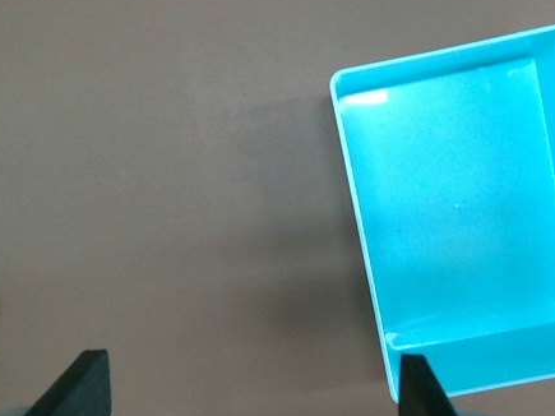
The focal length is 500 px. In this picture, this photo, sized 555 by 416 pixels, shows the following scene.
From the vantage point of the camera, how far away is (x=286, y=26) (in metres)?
0.539

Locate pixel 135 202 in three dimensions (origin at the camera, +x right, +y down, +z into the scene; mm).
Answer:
(-162, -7, 570)

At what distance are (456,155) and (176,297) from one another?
1.163 ft

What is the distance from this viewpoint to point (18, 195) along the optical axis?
580 millimetres

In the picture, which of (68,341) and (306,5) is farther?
(68,341)

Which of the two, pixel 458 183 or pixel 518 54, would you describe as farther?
pixel 458 183

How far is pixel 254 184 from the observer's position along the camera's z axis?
1.833ft

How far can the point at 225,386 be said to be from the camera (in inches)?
22.99

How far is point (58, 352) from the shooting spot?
0.595 metres

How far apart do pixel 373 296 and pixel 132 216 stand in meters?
0.290

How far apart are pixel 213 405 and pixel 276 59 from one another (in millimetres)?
405

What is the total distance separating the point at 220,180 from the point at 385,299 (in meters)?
0.230

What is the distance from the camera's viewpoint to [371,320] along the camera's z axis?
56.4cm

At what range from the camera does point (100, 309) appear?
586 millimetres

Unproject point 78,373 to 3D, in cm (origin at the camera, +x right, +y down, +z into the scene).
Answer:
(-5.4, 4.5, 13.6)

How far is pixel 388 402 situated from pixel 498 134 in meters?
0.327

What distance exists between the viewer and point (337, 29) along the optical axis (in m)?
0.536

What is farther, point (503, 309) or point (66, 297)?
point (66, 297)

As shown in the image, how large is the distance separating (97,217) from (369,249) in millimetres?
313

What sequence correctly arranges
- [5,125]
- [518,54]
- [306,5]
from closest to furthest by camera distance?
[518,54] < [306,5] < [5,125]

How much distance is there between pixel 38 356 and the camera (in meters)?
0.597

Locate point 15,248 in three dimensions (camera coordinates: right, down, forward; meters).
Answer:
(-0.306, 0.047, 0.586)

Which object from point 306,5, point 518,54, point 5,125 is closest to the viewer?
point 518,54
